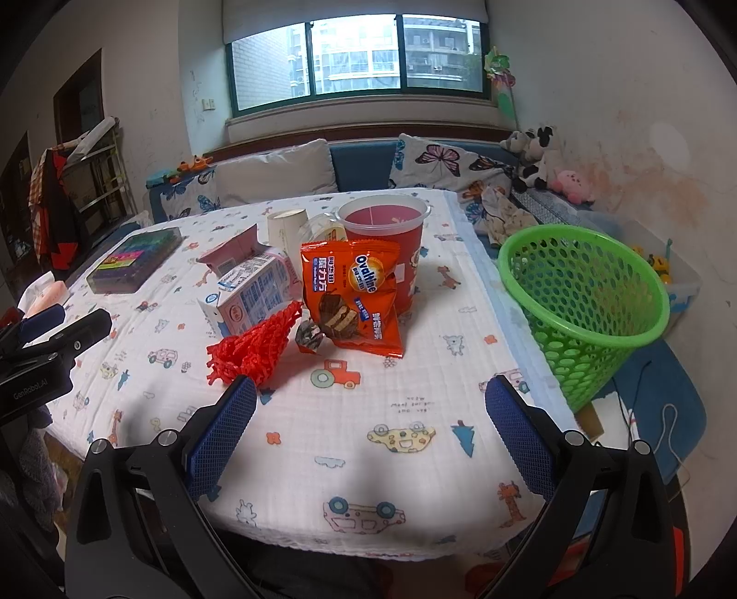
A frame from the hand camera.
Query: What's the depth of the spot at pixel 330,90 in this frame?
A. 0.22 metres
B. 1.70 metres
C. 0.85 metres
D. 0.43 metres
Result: B.
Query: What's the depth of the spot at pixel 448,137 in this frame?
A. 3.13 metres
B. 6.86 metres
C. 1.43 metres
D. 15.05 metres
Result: C.
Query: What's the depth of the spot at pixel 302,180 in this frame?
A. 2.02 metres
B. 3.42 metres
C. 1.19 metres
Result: C.
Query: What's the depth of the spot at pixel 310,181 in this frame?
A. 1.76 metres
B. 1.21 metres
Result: B.
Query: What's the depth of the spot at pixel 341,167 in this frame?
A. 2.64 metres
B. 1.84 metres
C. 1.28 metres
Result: C.
